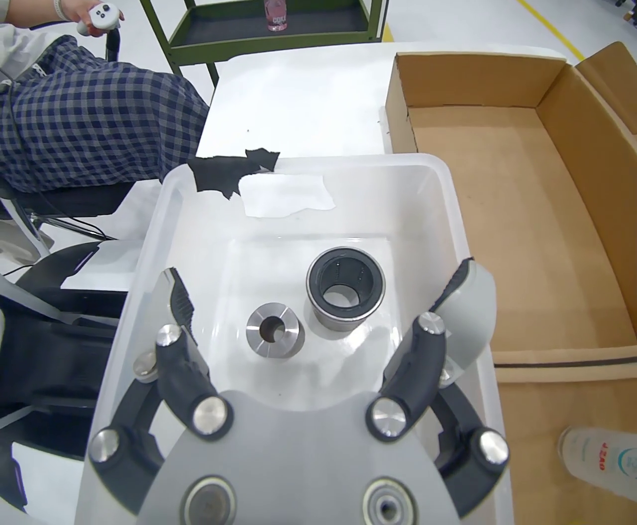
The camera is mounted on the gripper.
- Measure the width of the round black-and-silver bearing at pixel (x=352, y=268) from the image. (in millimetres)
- 53 mm
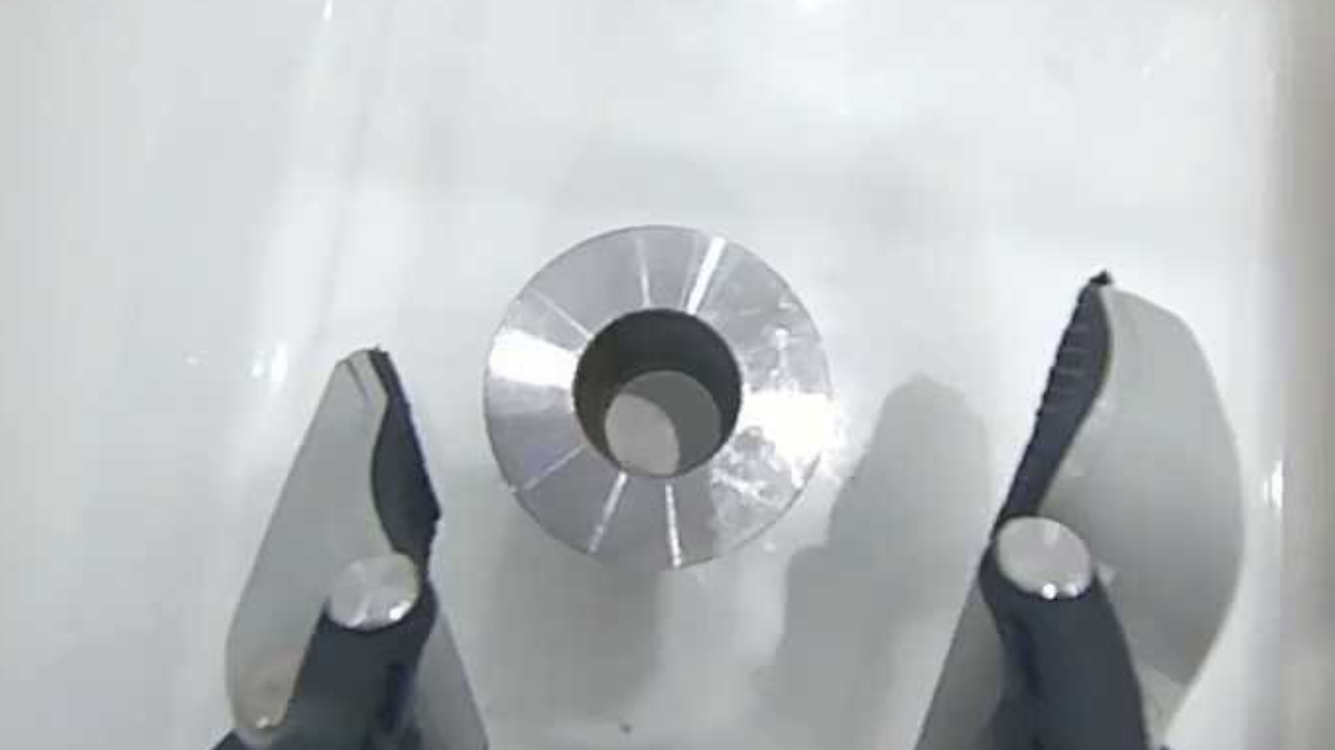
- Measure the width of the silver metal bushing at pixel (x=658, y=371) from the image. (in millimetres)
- 38 mm
